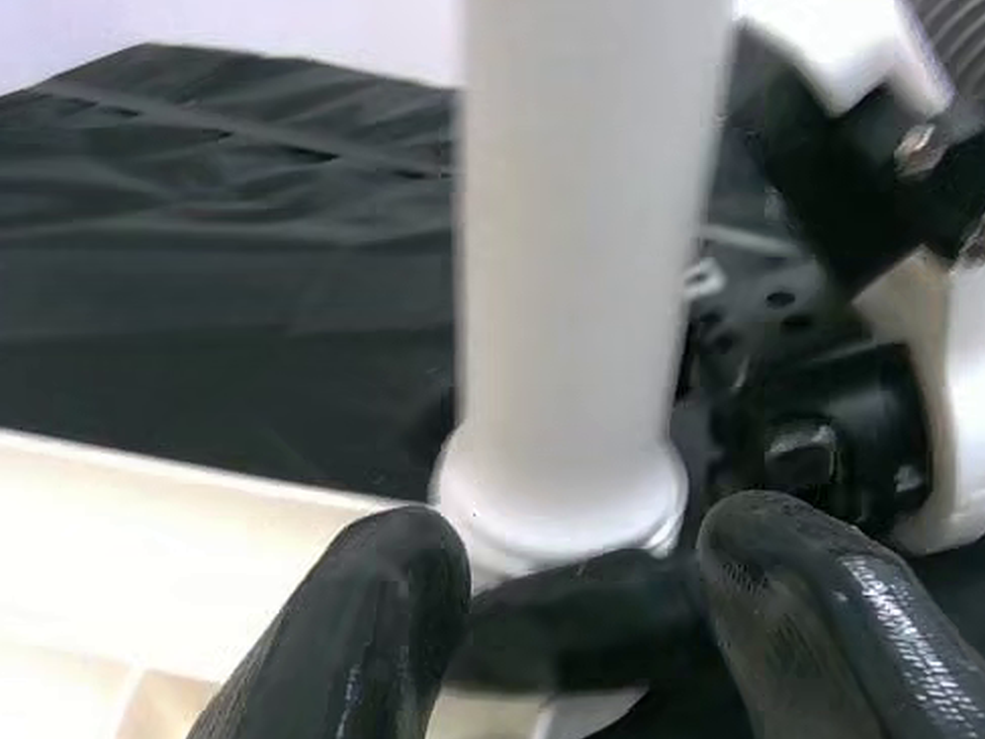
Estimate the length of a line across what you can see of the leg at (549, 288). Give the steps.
Actual span ≈ 4.2 cm
Edge pixels: (457, 282), (681, 297)
Apparent span = √((681 − 457)² + (297 − 282)²) = 225 px
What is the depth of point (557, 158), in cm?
13.1
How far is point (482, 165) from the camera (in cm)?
13.9
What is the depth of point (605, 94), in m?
0.12
